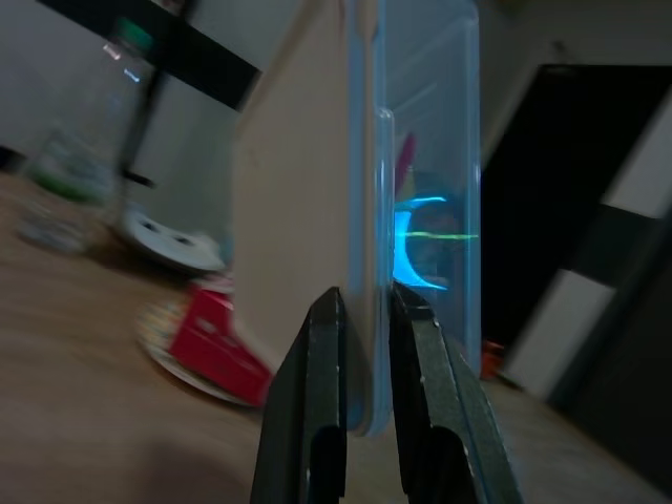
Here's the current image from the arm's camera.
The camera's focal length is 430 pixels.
Q1. Is the point at <467, 293> less than 30 cm out from the lens? True or false?
A1. true

Q2. Length of the straight line joining the point at <198, 340> and the point at <279, 406>?
A2. Roughly 30.5 cm in a straight line.

Q3. what depth is the point at <394, 335> at
A3. The depth is 9.6 cm.

Q4. So how far away from us is the point at <469, 128> in this picture?
A4. Its depth is about 14.4 cm.

Q5. Depth to the point at <359, 207>, please.
A5. Maybe 10.8 cm.

